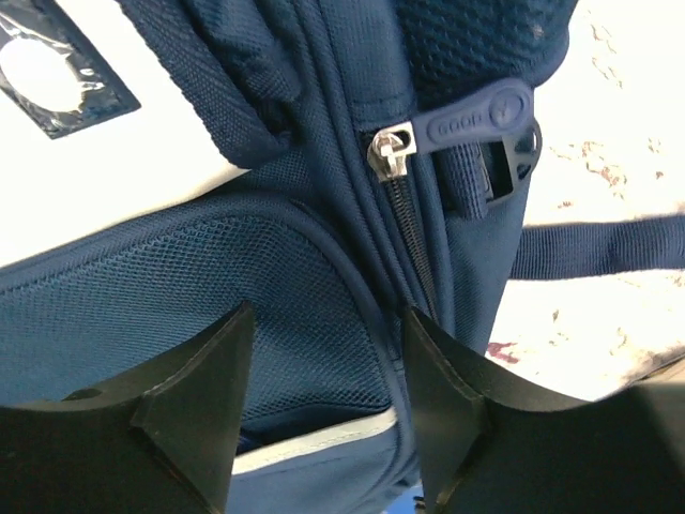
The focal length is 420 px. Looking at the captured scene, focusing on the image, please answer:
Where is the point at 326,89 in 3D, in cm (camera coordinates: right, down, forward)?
(-0.4, -4.0, 9.6)

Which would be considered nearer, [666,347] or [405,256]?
[405,256]

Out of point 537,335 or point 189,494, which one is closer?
point 189,494

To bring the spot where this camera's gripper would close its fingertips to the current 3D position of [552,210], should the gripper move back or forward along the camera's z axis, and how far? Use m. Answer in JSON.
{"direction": "forward", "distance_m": 0.025}

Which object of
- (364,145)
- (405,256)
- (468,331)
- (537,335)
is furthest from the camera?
(537,335)

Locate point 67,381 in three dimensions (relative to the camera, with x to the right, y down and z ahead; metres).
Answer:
(-0.099, 0.042, 0.147)

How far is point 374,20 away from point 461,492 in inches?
3.73

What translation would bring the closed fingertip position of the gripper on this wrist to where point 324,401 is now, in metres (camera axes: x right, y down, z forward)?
(-0.001, 0.031, 0.000)

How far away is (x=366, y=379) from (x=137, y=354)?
7.8 centimetres

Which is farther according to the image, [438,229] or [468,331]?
[468,331]

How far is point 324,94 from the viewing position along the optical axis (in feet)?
0.320

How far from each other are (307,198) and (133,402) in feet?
0.224

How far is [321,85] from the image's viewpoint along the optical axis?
0.315ft

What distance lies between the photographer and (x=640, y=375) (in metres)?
0.239

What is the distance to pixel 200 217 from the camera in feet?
0.358

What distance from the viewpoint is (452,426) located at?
0.078 m

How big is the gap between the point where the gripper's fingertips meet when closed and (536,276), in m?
0.101

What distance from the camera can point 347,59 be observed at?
94mm

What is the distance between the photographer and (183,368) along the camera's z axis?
0.089 meters

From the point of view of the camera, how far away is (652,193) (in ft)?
0.559

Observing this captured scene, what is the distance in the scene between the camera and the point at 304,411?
15.2 cm

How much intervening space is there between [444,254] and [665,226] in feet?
0.380

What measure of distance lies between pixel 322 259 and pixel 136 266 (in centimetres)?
5.2

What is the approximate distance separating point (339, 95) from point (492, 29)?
3.7 cm

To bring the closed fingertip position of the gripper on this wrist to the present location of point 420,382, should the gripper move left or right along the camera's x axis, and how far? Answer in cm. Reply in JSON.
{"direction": "right", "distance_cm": 2.6}

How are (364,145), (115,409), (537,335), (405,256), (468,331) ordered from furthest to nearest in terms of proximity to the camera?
(537,335), (468,331), (405,256), (364,145), (115,409)

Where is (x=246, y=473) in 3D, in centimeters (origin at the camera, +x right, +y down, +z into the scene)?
(-3.8, 8.0, 15.8)
